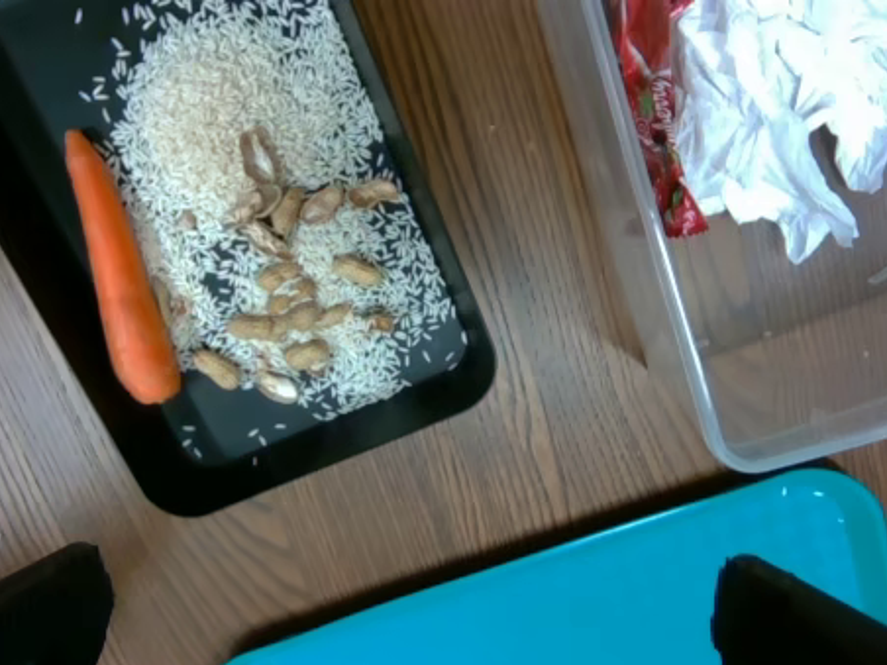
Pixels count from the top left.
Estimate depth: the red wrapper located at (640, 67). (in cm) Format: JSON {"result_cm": 27}
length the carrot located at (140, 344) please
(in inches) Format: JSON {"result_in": 5}
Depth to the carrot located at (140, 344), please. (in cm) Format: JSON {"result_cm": 31}
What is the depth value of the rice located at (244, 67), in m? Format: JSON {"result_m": 0.30}
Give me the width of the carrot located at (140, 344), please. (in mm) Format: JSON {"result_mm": 23}
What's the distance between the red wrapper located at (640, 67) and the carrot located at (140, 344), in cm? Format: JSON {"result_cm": 26}
